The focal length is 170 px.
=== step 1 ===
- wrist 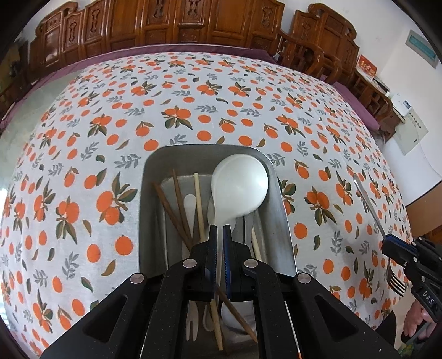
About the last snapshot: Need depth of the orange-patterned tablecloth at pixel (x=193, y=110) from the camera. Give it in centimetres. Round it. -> 27 cm
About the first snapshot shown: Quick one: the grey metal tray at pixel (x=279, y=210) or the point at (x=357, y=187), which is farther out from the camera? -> the point at (x=357, y=187)
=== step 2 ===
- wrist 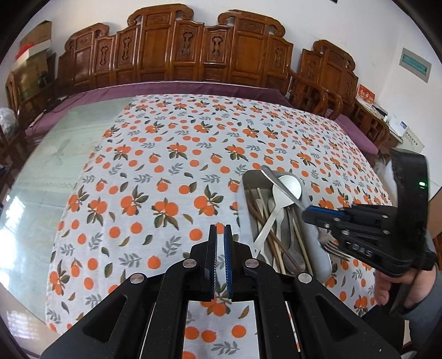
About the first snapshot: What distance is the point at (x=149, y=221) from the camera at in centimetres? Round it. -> 14 cm
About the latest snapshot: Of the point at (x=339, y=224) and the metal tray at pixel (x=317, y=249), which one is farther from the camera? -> the metal tray at pixel (x=317, y=249)
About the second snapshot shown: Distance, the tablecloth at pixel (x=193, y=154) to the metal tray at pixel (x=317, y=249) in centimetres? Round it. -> 32 cm
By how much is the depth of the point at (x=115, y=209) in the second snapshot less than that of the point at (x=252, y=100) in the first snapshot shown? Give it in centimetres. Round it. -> 4 cm
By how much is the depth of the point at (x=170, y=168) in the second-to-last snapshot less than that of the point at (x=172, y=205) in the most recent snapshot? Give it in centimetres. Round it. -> 12 cm
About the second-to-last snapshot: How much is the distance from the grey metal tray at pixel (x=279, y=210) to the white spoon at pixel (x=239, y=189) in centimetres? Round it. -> 4 cm
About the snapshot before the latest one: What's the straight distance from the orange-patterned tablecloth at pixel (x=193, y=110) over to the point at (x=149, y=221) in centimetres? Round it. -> 20 cm
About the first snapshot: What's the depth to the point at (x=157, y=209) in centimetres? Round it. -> 17 cm
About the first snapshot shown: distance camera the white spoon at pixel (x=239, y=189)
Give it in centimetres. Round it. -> 16 cm
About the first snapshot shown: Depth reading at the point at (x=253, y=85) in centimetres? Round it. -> 35 cm
